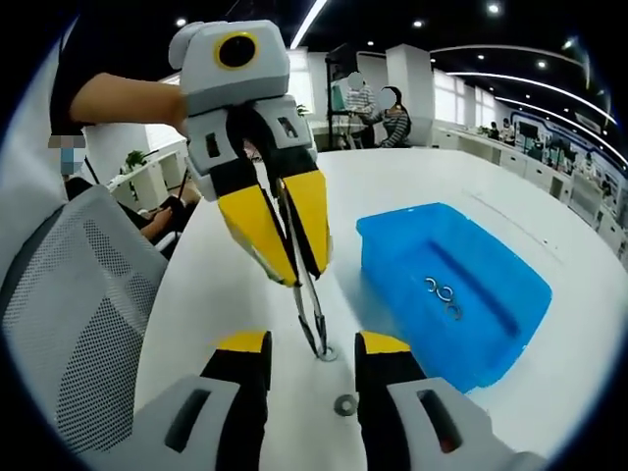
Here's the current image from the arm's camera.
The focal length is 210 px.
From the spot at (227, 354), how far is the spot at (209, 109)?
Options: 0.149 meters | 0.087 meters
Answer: 0.149 meters
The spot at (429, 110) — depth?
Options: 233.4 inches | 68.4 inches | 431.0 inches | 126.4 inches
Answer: 126.4 inches
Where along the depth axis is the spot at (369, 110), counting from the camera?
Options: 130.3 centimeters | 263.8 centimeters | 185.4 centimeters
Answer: 185.4 centimeters
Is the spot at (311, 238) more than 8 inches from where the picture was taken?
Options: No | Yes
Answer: No
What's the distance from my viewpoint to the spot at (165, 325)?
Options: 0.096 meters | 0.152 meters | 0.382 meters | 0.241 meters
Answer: 0.152 meters
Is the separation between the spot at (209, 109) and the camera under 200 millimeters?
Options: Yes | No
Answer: Yes
